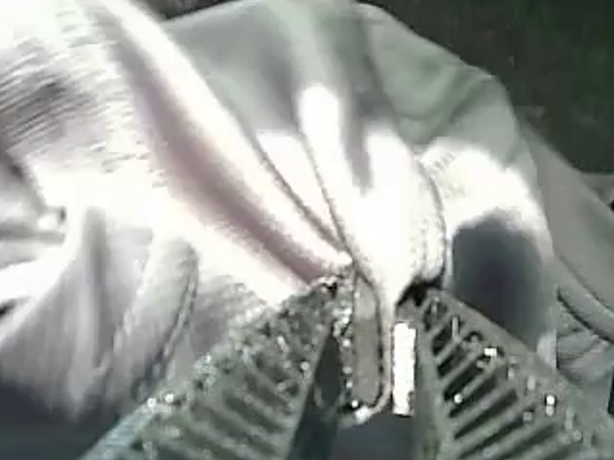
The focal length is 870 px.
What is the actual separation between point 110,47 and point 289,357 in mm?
74

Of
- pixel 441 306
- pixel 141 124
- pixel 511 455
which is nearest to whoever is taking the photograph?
pixel 511 455

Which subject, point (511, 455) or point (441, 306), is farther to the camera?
point (441, 306)

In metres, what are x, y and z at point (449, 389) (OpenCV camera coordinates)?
(0.017, 0.019, 0.106)

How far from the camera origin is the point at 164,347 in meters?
0.16

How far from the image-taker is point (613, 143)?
261mm

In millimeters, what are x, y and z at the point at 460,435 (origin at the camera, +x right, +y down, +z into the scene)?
(17, 23, 98)

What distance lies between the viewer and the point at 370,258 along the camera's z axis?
0.454ft

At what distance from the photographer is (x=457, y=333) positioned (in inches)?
4.63

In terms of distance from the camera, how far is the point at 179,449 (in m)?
0.10

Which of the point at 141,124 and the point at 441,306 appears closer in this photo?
the point at 441,306

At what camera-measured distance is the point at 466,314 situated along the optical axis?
12.2cm

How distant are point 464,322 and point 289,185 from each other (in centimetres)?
4.5

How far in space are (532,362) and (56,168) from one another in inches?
3.79

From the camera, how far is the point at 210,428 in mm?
100

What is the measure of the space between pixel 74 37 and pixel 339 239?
2.41 inches

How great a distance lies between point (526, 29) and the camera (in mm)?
269

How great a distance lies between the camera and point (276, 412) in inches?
4.05

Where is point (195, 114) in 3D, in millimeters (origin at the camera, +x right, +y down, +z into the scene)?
(-20, -20, 155)

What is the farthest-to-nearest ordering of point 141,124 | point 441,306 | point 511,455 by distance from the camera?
point 141,124, point 441,306, point 511,455
